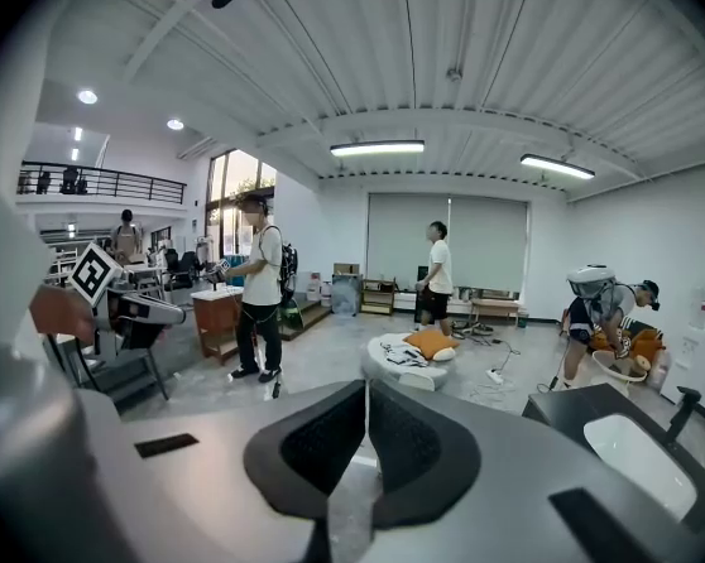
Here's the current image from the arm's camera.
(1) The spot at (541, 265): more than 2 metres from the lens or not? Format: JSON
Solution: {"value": true}
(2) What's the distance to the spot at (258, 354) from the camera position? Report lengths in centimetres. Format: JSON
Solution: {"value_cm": 214.2}
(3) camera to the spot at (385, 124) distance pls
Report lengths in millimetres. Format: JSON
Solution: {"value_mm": 1811}
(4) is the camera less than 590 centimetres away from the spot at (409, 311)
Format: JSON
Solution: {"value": true}
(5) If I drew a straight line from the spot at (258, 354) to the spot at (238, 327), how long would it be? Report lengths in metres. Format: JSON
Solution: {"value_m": 0.677}
